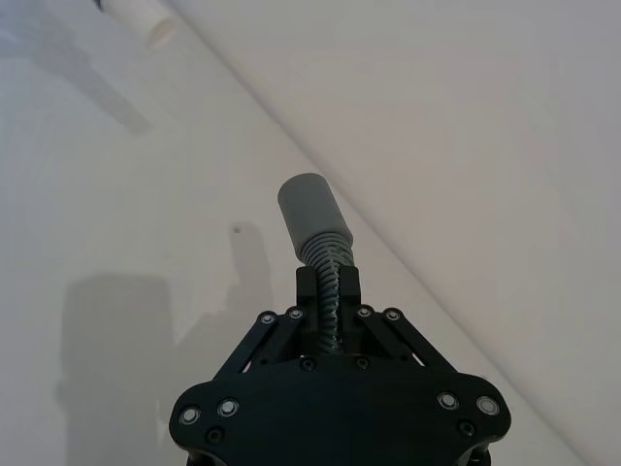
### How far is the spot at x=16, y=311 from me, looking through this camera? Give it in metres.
roughly 0.185 m

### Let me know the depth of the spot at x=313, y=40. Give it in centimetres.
roughly 44.7 cm

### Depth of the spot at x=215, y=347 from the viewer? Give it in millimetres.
roughly 231 mm

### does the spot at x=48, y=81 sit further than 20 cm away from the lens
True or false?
true

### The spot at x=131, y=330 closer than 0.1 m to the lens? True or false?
false

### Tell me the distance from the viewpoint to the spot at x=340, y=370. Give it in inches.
roughly 4.4 in

